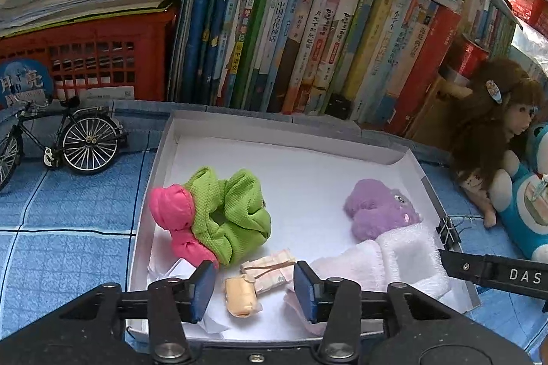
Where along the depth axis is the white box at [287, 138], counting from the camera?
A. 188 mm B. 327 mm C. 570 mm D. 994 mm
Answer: B
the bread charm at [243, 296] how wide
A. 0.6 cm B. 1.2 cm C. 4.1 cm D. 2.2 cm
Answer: D
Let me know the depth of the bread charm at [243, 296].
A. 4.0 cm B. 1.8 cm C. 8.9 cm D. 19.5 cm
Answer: D
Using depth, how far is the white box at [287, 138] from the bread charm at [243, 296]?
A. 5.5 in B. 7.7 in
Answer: B
